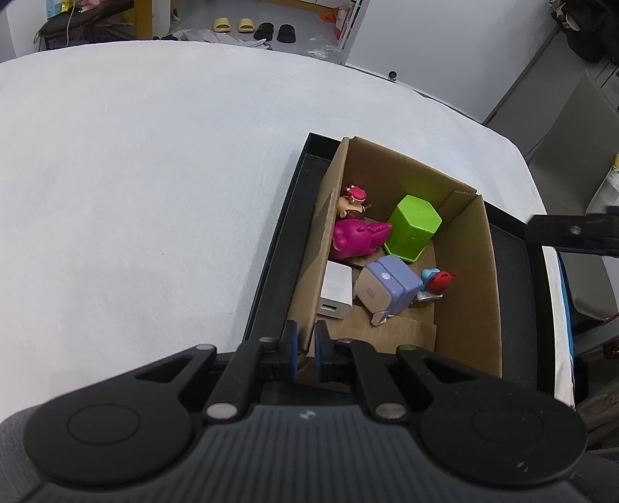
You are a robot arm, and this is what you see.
1. Find which of the surface at (365, 31) and the surface at (371, 238) lies farther from the camera.
[1] the surface at (371, 238)
[2] the surface at (365, 31)
[2] the surface at (365, 31)
2. What's the range from the camera to the surface at (84, 338)?
[1] 12.0 cm
[2] 20.4 cm
[2] 20.4 cm
3. What depth does the camera see the surface at (536, 177) at?
[1] 113.1 cm
[2] 215.7 cm
[3] 59.3 cm
[3] 59.3 cm
4. Which one's nearer, the surface at (452, 325) or the surface at (252, 101)?
[1] the surface at (252, 101)
[2] the surface at (452, 325)
[2] the surface at (452, 325)
5. Length of the straight line joining the surface at (252, 101) and the surface at (536, 177)?
[1] 75.1 cm
[2] 40.3 cm
[1] 75.1 cm
